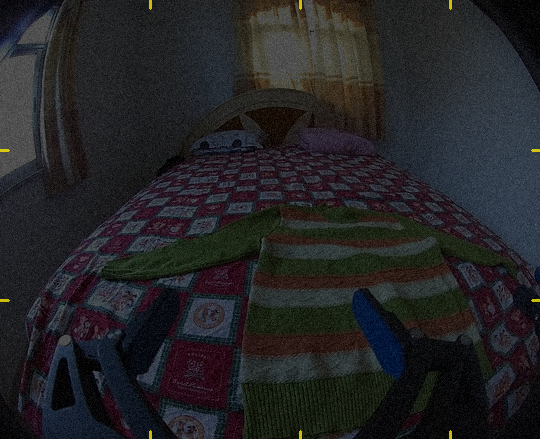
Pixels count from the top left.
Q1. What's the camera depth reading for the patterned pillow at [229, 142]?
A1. About 4.9 feet.

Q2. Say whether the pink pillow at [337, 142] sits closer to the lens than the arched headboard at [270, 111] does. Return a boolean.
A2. True

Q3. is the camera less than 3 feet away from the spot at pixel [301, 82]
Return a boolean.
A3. False

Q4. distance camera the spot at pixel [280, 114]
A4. About 5.4 feet.

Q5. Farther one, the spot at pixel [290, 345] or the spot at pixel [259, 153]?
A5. The spot at pixel [259, 153].

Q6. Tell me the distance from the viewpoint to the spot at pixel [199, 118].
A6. About 5.6 feet.

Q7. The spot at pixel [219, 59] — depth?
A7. About 4.7 feet.

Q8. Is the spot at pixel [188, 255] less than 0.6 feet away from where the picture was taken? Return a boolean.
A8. False

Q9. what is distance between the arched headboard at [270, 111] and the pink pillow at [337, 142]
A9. About 2.4 feet.

